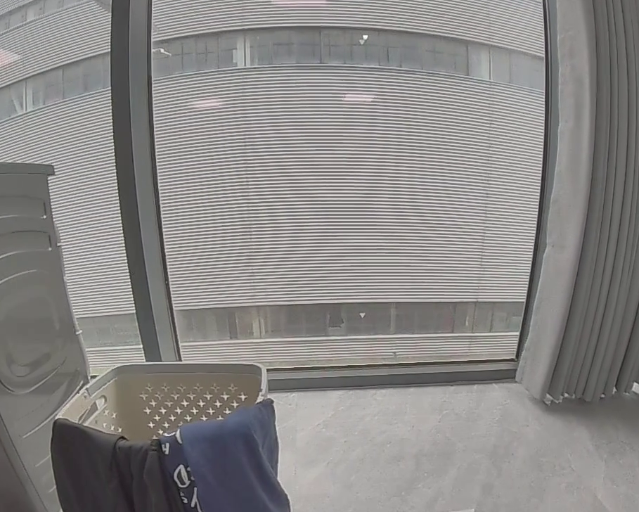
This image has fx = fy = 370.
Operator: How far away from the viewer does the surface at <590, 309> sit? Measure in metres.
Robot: The depth is 1.074 m.
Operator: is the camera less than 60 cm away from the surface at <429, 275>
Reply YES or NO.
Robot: NO
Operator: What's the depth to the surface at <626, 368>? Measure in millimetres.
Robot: 1109 mm.
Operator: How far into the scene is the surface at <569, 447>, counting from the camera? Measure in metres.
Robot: Estimated at 0.879 m.
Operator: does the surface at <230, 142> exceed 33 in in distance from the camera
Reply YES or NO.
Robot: YES
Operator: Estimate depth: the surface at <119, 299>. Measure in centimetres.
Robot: 127.1 cm or so.
